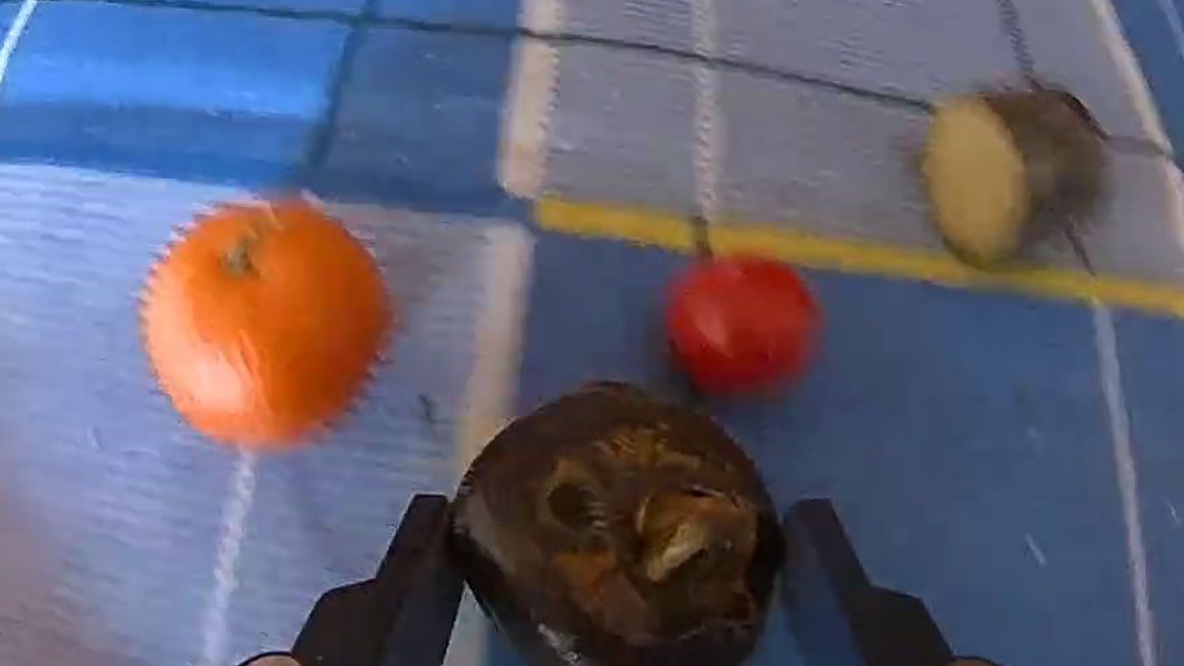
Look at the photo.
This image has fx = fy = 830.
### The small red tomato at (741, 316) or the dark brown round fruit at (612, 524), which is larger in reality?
dark brown round fruit

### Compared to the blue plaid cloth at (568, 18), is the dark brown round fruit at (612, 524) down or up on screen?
down

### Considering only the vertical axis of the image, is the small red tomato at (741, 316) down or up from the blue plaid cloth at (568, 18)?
down

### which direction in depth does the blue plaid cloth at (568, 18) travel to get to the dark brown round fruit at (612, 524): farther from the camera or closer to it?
closer

